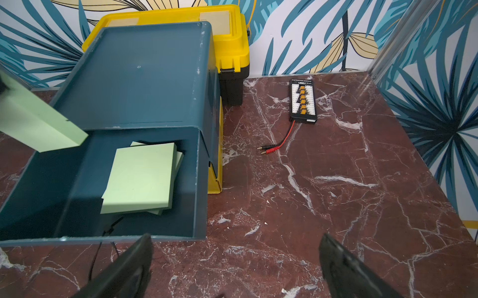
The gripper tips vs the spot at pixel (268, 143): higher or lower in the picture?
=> In the picture, the gripper tips appear lower than the spot at pixel (268, 143).
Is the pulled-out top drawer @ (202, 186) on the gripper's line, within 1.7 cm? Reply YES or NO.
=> NO
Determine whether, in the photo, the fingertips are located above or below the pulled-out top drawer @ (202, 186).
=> The fingertips appear below the pulled-out top drawer @ (202, 186) in the photo.
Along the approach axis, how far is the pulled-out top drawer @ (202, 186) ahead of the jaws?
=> 7.5 cm along the approach axis.
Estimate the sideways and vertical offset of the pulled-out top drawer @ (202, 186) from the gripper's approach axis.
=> It's 3.5 cm to the left and 2.3 cm down.
